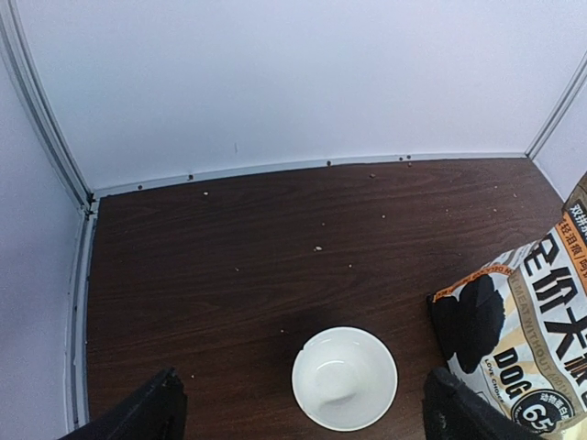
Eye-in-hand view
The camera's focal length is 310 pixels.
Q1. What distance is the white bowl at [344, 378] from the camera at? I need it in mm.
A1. 345 mm.

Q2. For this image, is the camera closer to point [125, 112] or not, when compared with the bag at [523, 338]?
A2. No.

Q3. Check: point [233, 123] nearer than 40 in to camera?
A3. Yes.

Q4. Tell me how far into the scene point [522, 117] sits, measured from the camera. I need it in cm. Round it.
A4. 65 cm.

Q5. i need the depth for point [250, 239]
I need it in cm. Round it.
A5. 47 cm.

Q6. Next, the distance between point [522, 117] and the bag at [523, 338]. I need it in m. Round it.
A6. 0.70 m.

